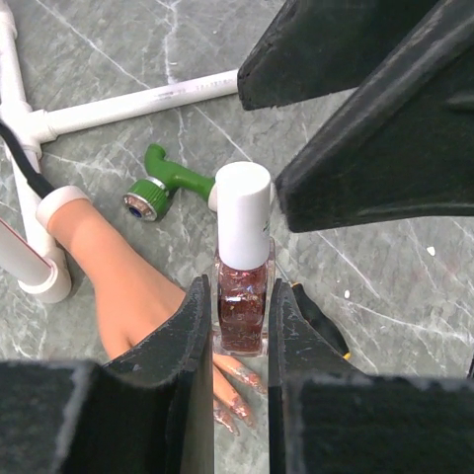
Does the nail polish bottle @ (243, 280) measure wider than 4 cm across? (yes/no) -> no
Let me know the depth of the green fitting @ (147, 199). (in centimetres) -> 41.5
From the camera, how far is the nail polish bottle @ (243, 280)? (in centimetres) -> 13.0
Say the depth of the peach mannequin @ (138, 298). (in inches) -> 14.3
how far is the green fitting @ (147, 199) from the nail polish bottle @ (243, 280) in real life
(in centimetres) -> 30.9
